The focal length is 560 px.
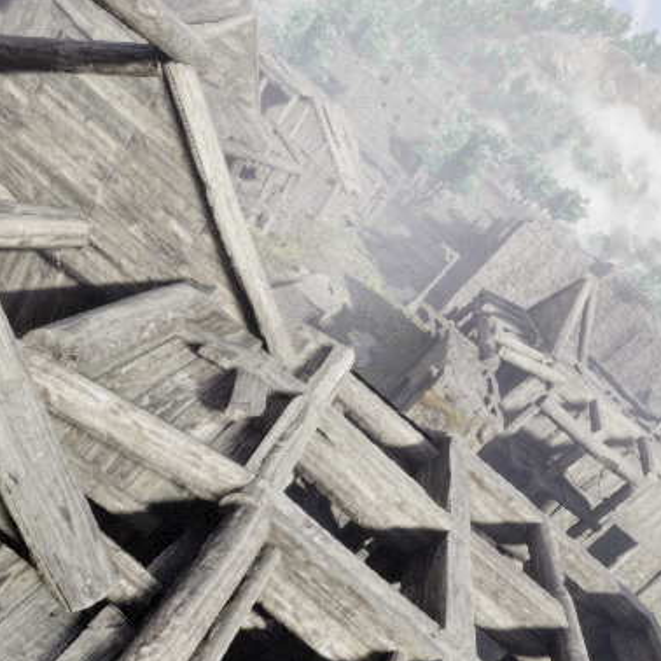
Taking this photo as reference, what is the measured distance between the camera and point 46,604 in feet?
11.4

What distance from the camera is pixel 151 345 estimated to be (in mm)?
6385

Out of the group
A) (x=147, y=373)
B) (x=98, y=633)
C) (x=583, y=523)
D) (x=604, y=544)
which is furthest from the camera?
(x=604, y=544)

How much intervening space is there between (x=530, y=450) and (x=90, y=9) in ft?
72.6

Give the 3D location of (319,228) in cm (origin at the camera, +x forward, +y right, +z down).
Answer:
(3965, -78, -674)

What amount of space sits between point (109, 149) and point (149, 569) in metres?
6.14

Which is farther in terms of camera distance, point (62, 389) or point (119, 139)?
point (119, 139)

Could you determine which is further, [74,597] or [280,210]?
[280,210]

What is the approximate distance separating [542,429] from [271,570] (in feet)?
63.2

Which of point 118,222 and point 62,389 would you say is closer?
point 62,389

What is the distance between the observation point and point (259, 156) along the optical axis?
84.6 feet

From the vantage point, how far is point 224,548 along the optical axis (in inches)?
164

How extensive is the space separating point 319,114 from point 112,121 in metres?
33.3

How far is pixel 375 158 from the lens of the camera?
62.6m

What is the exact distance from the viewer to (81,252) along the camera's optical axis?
830 centimetres

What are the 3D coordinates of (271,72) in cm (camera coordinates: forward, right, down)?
(3793, -371, -1600)

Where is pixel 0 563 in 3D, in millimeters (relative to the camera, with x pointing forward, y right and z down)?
(3523, -2178, 1550)

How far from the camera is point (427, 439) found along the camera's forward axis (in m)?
9.82

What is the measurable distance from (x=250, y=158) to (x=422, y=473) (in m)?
19.6

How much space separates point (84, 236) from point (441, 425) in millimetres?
9588

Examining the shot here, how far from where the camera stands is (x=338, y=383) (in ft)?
25.4

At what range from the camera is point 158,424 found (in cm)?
486

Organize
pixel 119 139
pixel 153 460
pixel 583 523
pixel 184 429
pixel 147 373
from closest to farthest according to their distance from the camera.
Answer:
pixel 153 460 → pixel 184 429 → pixel 147 373 → pixel 119 139 → pixel 583 523
